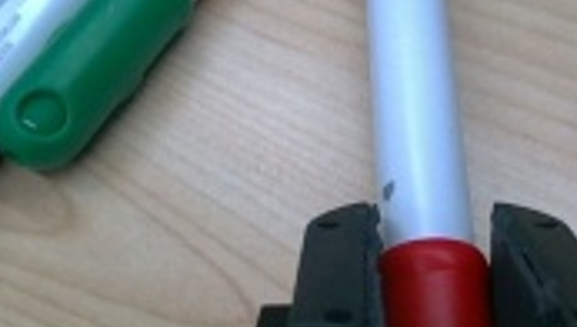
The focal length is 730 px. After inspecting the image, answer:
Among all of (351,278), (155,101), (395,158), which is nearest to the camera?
(351,278)

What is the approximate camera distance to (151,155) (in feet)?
0.48

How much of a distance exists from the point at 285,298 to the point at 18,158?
0.05m

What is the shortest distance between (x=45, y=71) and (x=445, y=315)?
0.294ft

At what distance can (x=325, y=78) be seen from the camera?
0.15 metres

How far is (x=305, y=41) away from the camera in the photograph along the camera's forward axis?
0.16 meters

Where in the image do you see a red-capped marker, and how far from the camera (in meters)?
(421, 148), 0.105 meters

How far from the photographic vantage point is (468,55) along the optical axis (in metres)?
0.15

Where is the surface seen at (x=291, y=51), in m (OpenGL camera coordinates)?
(0.001, 0.024, -0.158)

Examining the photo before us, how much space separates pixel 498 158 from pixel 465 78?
0.068 ft

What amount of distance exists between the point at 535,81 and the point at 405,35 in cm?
4.2

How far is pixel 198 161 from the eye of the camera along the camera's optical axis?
0.15 metres

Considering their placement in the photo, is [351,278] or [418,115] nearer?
[351,278]

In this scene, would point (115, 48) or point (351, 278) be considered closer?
point (351, 278)

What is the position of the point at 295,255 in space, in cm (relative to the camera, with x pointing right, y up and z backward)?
(0.2, -1.7, -13.3)

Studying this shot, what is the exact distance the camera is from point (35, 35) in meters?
0.15

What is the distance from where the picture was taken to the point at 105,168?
5.78 inches

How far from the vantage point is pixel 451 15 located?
6.32 inches
